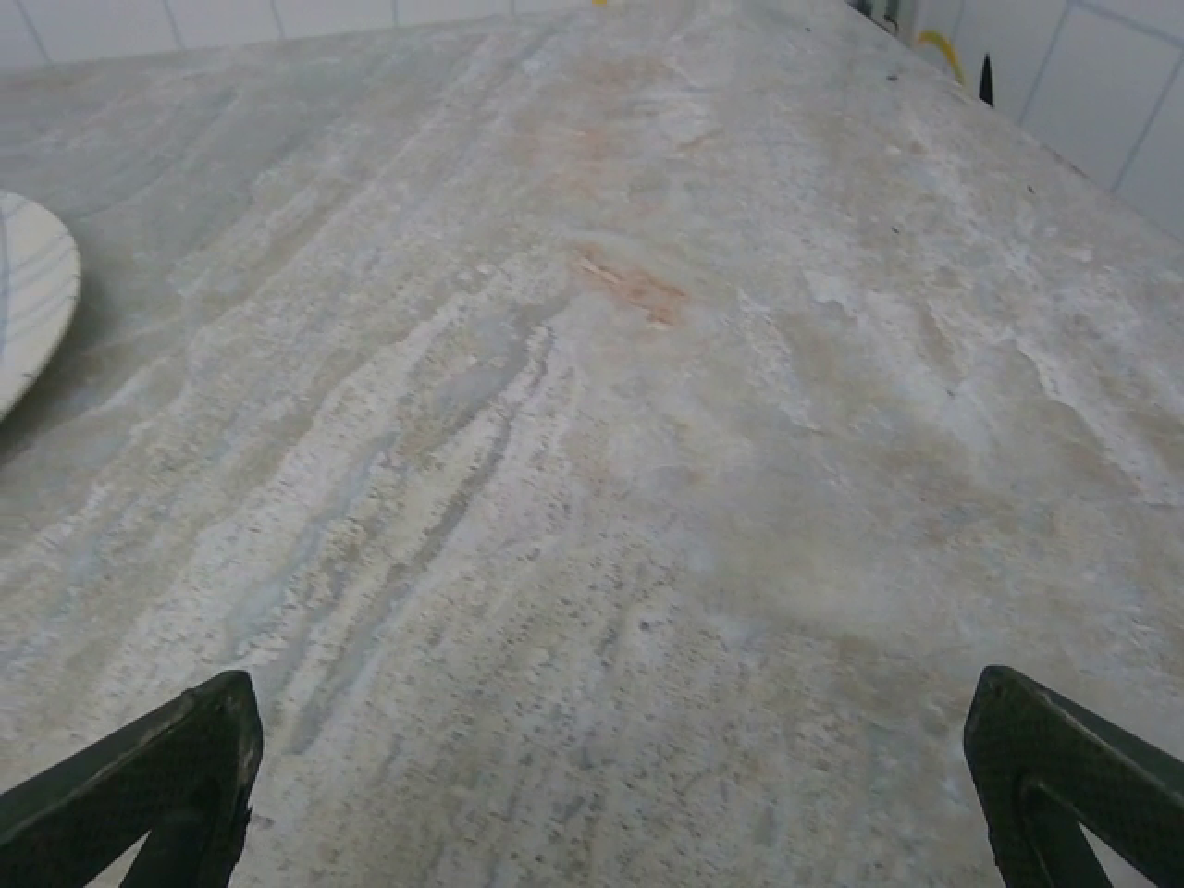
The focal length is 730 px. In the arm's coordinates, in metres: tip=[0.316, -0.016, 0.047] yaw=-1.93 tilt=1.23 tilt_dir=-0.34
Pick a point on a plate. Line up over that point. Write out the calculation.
Plate: at (39, 250)
Going straight down, the gripper lands at: (624, 811)
Gap right in the image ≈ -0.199 m
Gap up in the image ≈ 0.176 m
Image right, in the arm's axes = (cos(yaw), sin(yaw)) = (cos(-1.93), sin(-1.93)) = (-0.352, -0.936)
Image up, in the arm's axes = (-sin(yaw), cos(yaw)) = (0.936, -0.352)
Move = gap right × image right + gap up × image up = -0.199 × (-0.352, -0.936) + 0.176 × (0.936, -0.352) = (0.235, 0.124) m
New position = tip + move = (0.316, -0.016) + (0.235, 0.124) = (0.551, 0.108) m
Length of the move = √(0.235² + 0.124²) = 0.266 m
Lined up before the move (within 0.02 m)? 0.266 ≥ 0.02, so no
